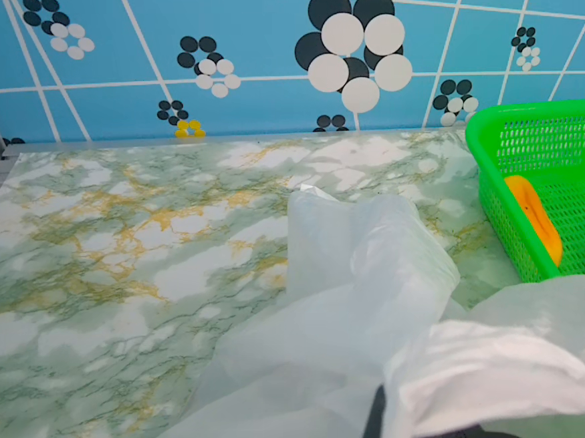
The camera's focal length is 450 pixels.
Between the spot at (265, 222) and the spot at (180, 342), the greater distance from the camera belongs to the spot at (265, 222).
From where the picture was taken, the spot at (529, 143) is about 51.7cm away.
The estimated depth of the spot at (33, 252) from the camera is 52.3cm.
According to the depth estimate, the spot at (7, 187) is 58.7cm from the camera.
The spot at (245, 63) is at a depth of 59.0cm.
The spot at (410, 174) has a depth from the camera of 56.9cm.
